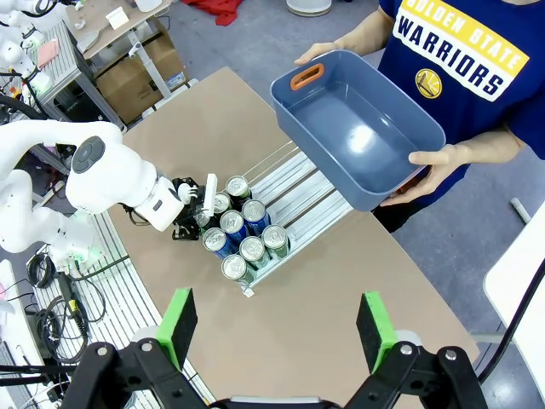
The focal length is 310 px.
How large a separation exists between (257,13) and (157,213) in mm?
2501

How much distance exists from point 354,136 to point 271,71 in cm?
172.2

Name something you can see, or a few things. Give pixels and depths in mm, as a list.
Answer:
- empty tub (358, 129): 570 mm

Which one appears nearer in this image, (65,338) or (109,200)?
(109,200)

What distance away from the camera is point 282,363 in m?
0.672

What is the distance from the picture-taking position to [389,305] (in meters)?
0.686

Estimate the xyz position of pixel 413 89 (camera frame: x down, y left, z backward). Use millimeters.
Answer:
(-261, -303, -571)

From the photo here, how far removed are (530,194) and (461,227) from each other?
0.678 metres

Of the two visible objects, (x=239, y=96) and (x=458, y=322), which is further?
(x=239, y=96)

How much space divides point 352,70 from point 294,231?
40.8 centimetres

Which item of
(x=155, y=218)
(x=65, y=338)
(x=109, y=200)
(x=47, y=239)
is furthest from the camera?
(x=65, y=338)

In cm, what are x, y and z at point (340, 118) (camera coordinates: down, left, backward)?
(-18.6, -13.7, -58.3)

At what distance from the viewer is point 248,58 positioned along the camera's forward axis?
2116 millimetres

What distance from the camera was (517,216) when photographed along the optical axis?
1.554 meters

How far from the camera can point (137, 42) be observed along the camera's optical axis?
1510mm

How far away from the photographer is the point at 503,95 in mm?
409

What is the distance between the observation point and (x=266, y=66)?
2068mm

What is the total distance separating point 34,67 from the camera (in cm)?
121.6
